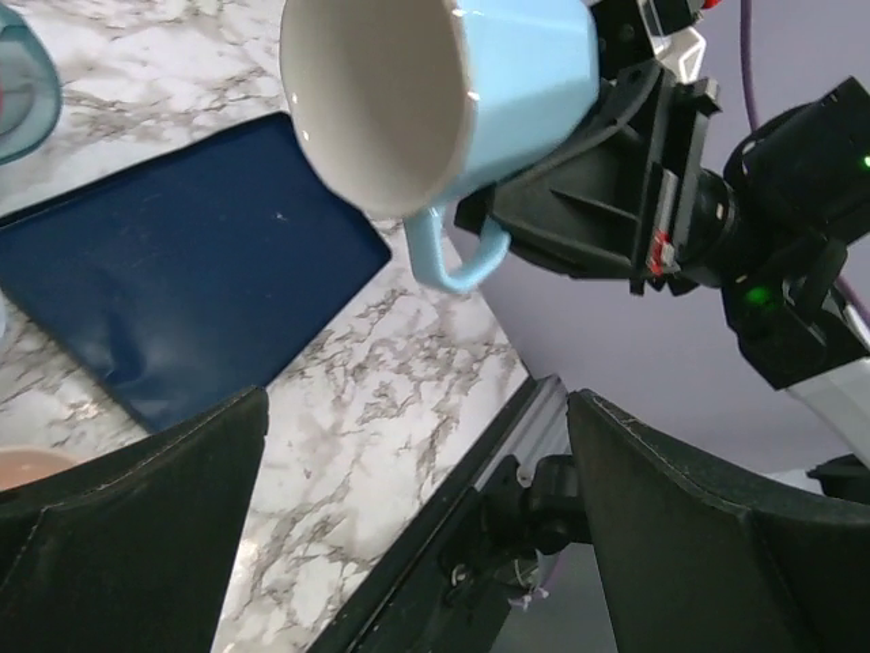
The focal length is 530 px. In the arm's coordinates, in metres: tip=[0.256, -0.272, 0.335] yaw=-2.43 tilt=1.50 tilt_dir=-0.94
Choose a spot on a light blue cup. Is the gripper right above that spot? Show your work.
Light blue cup: at (424, 101)
Spot straight below the gripper: (77, 560)
Gap right in the image ≈ -0.024 m (as if seen from straight overhead; perspective puts the point's pixel right of the landing spot)
Gap up in the image ≈ 0.085 m
Image right, in the arm's axes = (cos(yaw), sin(yaw)) = (cos(-2.43), sin(-2.43)) = (-0.757, -0.653)
Image up, in the arm's axes = (-sin(yaw), cos(yaw)) = (0.653, -0.757)
Move = gap right × image right + gap up × image up = -0.024 × (-0.757, -0.653) + 0.085 × (0.653, -0.757) = (0.074, -0.049) m
Target = tip + move = (0.256, -0.272) + (0.074, -0.049) = (0.330, -0.321) m
Length of the move = √(0.074² + (-0.049)²) = 0.089 m
Lined up (within 0.02 m)? 0.089 ≥ 0.02, so no
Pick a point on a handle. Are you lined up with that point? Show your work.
Handle: at (424, 227)
Spot straight below the gripper: (77, 560)
Gap right in the image ≈ 0.000 m
Gap up in the image ≈ 0.064 m
Image right, in the arm's axes = (cos(yaw), sin(yaw)) = (cos(-2.43), sin(-2.43)) = (-0.757, -0.653)
Image up, in the arm's axes = (-sin(yaw), cos(yaw)) = (0.653, -0.757)
Move = gap right × image right + gap up × image up = 0.000 × (-0.757, -0.653) + 0.064 × (0.653, -0.757) = (0.042, -0.048) m
Target = tip + move = (0.256, -0.272) + (0.042, -0.048) = (0.298, -0.320) m
Length of the move = √(0.042² + (-0.048)²) = 0.064 m
Lined up (within 0.02 m)? 0.064 ≥ 0.02, so no
